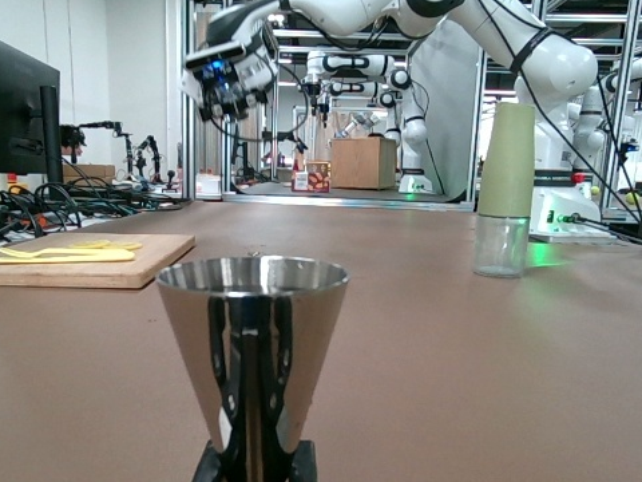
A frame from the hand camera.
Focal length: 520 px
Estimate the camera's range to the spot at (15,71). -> 129.5 cm.
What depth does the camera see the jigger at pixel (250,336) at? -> 10.9 cm.
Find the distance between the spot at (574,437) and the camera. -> 28.4 cm.
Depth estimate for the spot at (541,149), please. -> 115.1 cm.
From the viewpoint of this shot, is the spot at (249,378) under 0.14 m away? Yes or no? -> Yes.
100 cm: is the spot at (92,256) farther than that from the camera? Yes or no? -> No.
